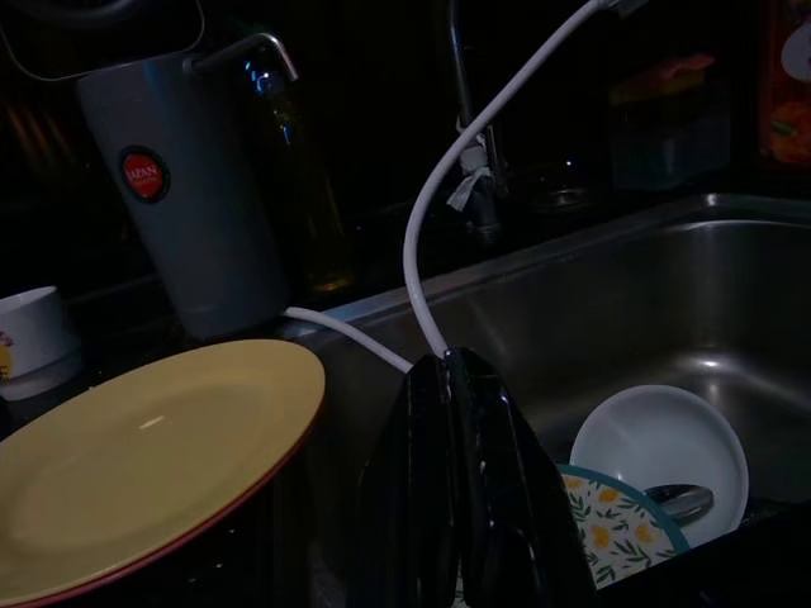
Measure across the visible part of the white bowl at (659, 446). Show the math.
Physical size ≈ 15.0 cm
Opposite edges: (600, 406), (745, 505)
Apparent size = √((745 − 600)² + (505 − 406)²) = 176 px
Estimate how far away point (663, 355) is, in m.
0.632
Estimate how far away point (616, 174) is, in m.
0.663
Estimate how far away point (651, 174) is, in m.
0.630
